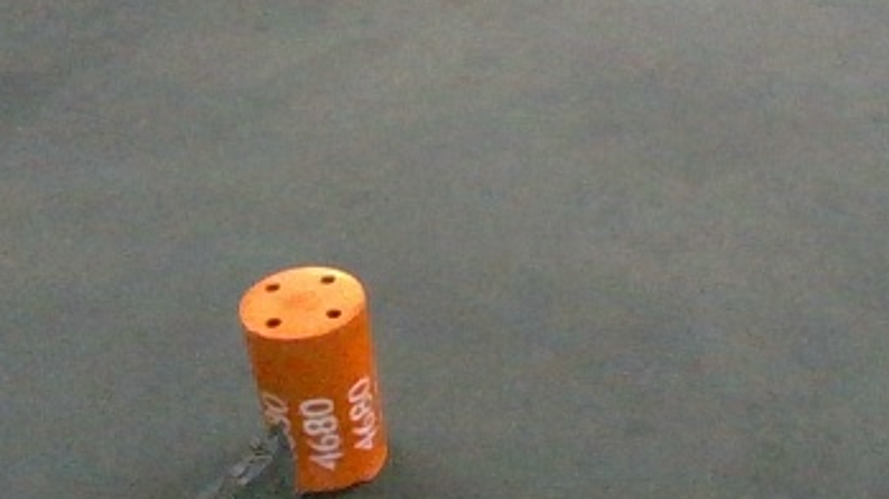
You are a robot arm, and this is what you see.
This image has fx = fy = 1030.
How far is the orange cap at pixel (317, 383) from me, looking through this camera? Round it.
36cm.
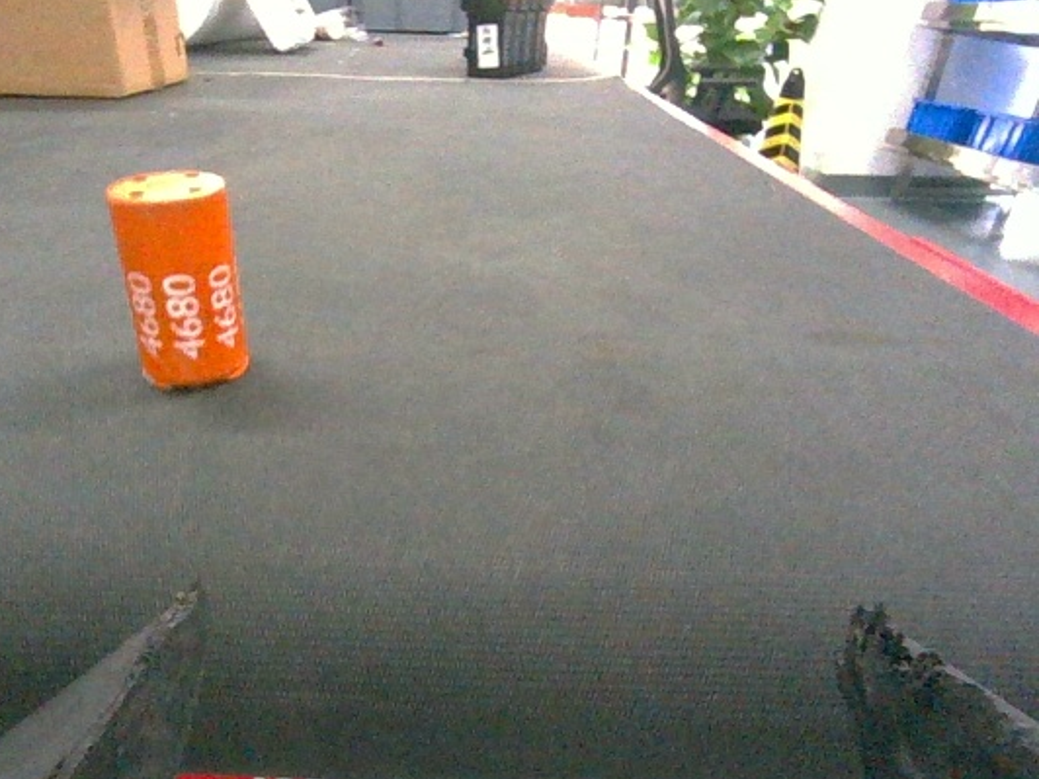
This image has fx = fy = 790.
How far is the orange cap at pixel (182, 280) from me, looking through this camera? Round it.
30cm.
